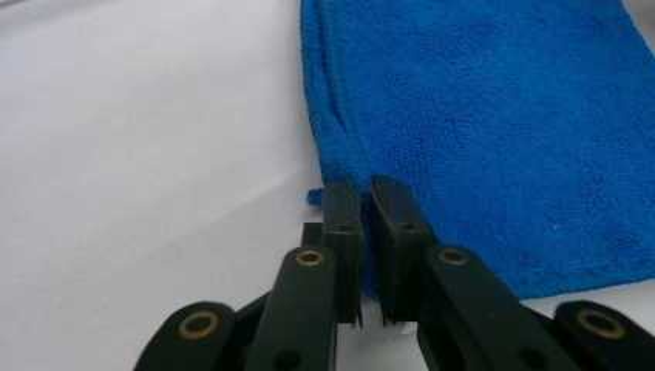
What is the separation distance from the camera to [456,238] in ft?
0.328

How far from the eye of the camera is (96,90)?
0.127 m

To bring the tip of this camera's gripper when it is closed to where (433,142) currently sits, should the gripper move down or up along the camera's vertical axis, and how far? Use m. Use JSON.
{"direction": "up", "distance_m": 0.022}

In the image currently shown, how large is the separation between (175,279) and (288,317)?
0.218 ft

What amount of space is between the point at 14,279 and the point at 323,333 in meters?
0.105

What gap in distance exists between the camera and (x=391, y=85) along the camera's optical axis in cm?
12.2

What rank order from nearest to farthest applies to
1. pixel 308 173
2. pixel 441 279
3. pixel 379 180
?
1. pixel 441 279
2. pixel 379 180
3. pixel 308 173

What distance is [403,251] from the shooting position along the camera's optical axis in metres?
0.074

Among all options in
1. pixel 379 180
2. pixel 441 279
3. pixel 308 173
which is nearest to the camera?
pixel 441 279

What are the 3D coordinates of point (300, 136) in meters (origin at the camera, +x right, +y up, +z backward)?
(-0.011, 0.019, -0.129)

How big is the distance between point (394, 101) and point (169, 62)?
0.303 ft

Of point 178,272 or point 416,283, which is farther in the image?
point 178,272

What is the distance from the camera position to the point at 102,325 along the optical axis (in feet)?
0.320

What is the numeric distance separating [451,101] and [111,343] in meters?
0.134

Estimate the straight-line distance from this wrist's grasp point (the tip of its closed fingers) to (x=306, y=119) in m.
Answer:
0.041

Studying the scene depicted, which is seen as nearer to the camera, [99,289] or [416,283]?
[416,283]

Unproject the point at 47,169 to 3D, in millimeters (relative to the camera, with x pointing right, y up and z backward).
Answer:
(-96, 6, -113)

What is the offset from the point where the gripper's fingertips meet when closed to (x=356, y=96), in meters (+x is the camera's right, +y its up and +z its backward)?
(0.000, 0.039, -0.005)

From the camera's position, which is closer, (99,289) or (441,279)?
(441,279)

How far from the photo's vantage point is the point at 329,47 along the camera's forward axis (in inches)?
4.97

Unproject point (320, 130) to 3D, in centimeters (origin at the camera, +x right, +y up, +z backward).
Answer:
(-0.2, 1.8, -10.7)

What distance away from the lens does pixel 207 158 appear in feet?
0.400

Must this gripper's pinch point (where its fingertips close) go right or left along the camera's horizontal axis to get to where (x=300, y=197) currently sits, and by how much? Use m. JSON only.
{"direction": "left", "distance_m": 0.019}

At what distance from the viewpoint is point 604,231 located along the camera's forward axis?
0.103 meters

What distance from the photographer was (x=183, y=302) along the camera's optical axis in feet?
0.337

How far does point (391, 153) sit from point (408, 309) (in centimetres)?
5.1

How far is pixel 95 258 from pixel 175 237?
0.024 metres
